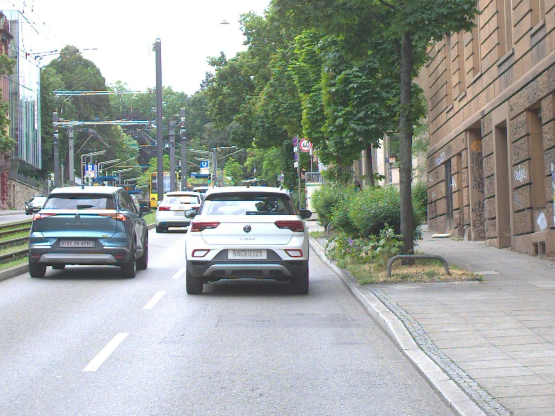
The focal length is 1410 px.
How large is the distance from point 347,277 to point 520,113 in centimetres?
608

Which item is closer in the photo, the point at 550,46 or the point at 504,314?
the point at 504,314

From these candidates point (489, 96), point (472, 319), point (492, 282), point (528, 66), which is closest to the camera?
point (472, 319)

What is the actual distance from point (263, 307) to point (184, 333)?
338cm

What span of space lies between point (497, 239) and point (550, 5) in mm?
8525

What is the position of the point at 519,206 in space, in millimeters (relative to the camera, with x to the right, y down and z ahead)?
(4967, -36, 28887)

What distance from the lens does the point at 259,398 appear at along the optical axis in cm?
1034

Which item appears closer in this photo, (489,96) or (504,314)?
(504,314)

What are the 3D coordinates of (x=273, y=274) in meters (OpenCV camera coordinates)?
(-0.06, 0.90, 19.11)

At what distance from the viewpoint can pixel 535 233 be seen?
26.4 meters

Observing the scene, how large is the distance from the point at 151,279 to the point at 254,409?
1386 centimetres

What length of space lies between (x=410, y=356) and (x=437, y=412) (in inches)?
125

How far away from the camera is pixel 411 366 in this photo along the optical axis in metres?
12.2

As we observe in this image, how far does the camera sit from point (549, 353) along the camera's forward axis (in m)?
12.3

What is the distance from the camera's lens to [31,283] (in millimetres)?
22171

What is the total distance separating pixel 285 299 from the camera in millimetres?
19307

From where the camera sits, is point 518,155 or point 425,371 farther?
point 518,155

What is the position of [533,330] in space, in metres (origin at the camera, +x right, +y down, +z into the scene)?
(2.52, 1.19, 13.83)

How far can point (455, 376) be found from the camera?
11118 millimetres

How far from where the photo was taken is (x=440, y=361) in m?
12.1

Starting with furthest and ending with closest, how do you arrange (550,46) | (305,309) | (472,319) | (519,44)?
1. (519,44)
2. (550,46)
3. (305,309)
4. (472,319)

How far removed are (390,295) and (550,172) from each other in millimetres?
8464

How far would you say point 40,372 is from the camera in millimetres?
11724
